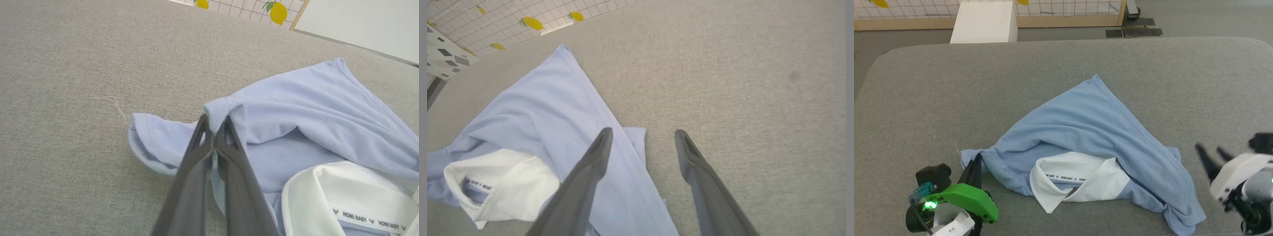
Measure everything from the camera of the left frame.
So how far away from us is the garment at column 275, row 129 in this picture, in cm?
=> 21.9 centimetres.
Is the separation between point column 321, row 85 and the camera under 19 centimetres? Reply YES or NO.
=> NO.
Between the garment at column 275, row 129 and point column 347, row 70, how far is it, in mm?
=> 222 millimetres.
